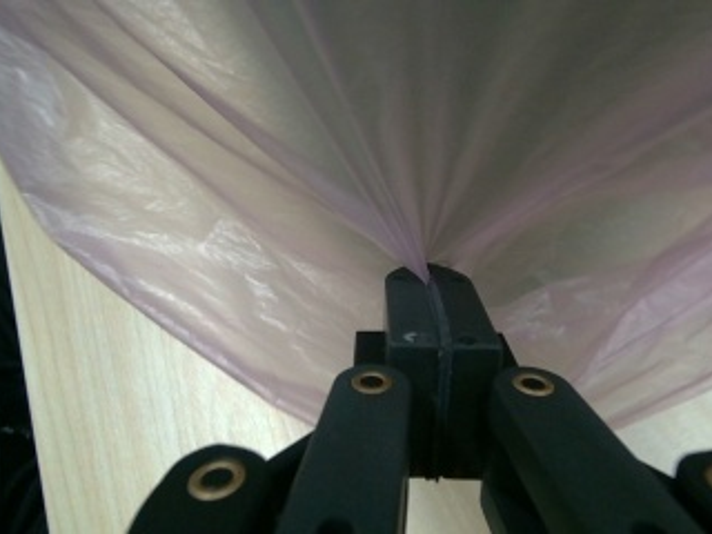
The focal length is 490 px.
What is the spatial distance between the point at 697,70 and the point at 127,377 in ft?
0.78

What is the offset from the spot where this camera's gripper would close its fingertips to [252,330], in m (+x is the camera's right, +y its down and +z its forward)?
(-0.050, 0.016, 0.062)

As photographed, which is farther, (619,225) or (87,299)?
(87,299)

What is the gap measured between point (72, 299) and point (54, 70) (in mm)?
91

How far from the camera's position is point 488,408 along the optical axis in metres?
0.07

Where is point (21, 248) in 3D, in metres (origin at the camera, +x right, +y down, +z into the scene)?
(-0.150, -0.009, 0.222)

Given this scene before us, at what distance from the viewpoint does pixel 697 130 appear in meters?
0.17

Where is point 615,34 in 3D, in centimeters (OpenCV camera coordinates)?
(9.0, -8.1, 16.3)

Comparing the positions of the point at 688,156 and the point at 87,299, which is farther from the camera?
the point at 87,299

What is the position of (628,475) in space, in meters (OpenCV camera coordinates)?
(0.029, 0.022, 0.050)

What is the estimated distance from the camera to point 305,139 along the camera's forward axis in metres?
0.17

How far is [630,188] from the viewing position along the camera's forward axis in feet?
0.57

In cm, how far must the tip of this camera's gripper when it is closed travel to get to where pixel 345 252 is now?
6.6

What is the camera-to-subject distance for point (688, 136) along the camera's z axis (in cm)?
16.8

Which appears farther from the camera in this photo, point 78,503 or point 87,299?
point 87,299

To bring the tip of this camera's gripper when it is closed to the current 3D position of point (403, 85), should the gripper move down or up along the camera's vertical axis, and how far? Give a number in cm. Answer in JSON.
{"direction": "up", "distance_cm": 6.6}

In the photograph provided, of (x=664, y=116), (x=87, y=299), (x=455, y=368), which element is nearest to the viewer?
(x=455, y=368)

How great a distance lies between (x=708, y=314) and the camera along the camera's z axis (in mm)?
165

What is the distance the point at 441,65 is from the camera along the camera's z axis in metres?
0.16

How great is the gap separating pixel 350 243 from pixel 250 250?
0.04m

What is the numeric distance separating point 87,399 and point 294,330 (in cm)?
8.6

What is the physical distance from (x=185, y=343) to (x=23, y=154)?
9.5 cm

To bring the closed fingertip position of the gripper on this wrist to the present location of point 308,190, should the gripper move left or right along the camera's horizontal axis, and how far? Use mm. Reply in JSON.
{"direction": "left", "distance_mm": 30}

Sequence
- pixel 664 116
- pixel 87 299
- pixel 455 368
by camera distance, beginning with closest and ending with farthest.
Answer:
1. pixel 455 368
2. pixel 664 116
3. pixel 87 299

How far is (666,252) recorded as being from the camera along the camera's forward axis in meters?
0.17

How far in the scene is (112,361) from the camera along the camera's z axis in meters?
0.19
